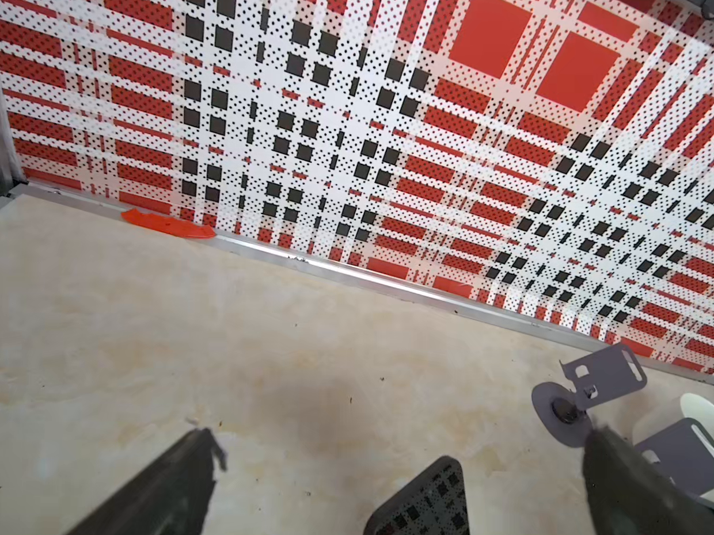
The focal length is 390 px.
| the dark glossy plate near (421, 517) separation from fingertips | 6in |
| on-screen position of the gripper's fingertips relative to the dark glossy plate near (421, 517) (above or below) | above |
